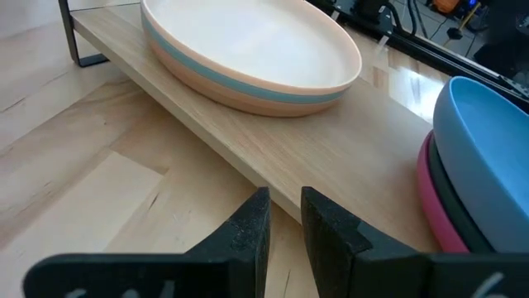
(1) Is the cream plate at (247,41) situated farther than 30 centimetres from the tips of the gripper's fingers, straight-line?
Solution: No.
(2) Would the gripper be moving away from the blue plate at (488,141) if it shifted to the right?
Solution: No.
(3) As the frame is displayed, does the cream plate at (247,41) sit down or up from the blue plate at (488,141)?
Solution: Up.
